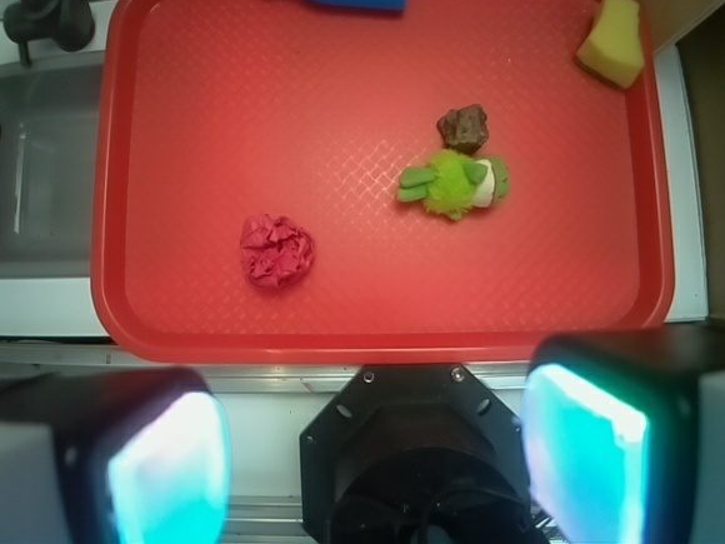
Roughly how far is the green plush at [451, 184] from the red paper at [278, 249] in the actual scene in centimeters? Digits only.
11.9
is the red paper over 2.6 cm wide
yes
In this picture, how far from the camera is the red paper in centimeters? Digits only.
26.8
